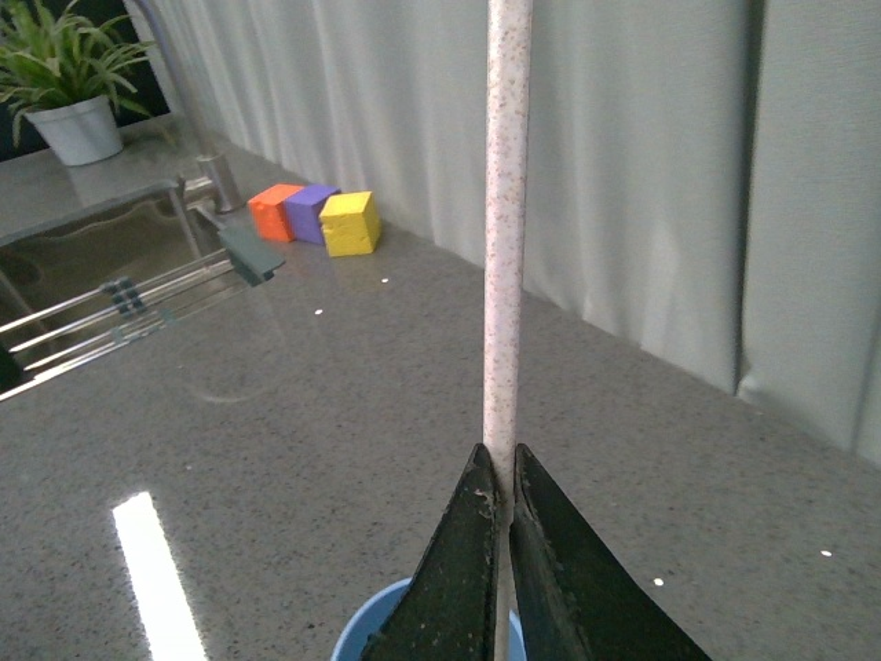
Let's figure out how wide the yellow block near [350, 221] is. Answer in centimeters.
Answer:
7.7 cm
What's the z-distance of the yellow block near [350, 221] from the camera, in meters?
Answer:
0.704 m
